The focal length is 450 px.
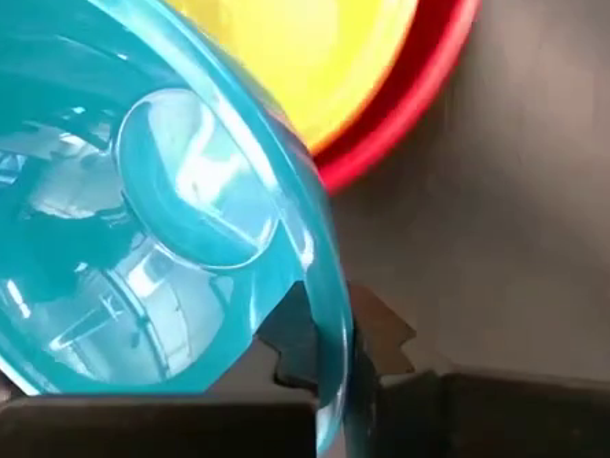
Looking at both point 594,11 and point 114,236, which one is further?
point 594,11

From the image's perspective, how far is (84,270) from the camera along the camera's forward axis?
170 millimetres

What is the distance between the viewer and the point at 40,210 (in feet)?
0.545

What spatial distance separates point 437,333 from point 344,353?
9.99 inches

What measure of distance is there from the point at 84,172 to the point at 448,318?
249 mm

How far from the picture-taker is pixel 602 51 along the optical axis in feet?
0.897

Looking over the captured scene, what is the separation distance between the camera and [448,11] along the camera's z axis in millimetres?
236

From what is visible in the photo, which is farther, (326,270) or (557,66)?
(557,66)

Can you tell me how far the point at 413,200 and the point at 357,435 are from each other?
257 millimetres

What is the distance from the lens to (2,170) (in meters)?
0.156

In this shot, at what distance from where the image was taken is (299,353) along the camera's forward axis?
0.069 meters

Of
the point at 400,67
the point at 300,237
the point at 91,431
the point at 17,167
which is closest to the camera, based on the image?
the point at 91,431

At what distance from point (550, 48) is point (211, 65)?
0.904 ft

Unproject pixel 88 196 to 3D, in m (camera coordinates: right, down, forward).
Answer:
(-0.086, -0.013, 0.168)

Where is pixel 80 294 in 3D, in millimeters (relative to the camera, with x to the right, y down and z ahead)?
(-89, 26, 169)

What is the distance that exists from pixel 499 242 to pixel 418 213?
54 millimetres

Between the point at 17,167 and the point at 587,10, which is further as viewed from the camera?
the point at 587,10

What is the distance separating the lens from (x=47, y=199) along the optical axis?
16.6 centimetres

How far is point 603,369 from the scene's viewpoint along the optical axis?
0.918 ft

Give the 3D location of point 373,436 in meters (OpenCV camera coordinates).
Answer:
(0.009, 0.029, 0.063)

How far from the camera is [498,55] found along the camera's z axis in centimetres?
29.3

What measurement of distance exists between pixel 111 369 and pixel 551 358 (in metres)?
0.262

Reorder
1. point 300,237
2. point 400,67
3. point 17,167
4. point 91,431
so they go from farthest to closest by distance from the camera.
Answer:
point 400,67
point 17,167
point 300,237
point 91,431
